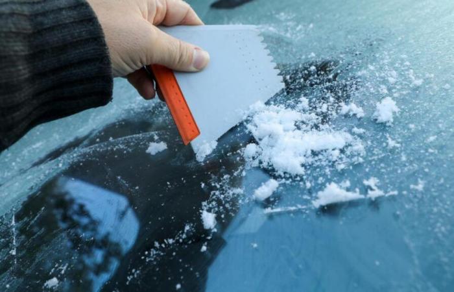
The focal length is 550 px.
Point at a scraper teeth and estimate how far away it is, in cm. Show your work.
Pixel: (269, 57)
Opposite edges: (256, 28), (281, 82)
Size in the image = sqrt((281 - 256)^2 + (82 - 28)^2) = 60 px
True size ≈ 5.8 cm
Distance = focal length * true size / size in the image = 550 * 5.8 / 60 = 53.2 cm
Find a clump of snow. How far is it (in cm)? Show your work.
Pixel: (298, 140)
Opposite edges: (248, 128), (362, 153)
Size in the image = sqrt((362 - 248)^2 + (153 - 128)^2) = 117 px
True size ≈ 10.0 cm
Distance = focal length * true size / size in the image = 550 * 10.0 / 117 = 47.0 cm
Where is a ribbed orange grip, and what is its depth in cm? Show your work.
Pixel: (176, 102)
Opposite edges: (157, 65), (192, 139)
Size in the image = sqrt((192 - 157)^2 + (139 - 65)^2) = 82 px
True size ≈ 7.3 cm
Distance = focal length * true size / size in the image = 550 * 7.3 / 82 = 49.0 cm
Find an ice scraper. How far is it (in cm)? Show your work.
Pixel: (217, 81)
Opposite edges: (178, 130), (259, 32)
Size in the image = sqrt((259 - 178)^2 + (130 - 32)^2) = 127 px
True size ≈ 11.7 cm
Distance = focal length * true size / size in the image = 550 * 11.7 / 127 = 50.7 cm
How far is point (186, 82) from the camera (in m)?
0.491
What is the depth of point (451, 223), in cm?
38.9
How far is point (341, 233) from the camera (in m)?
0.402
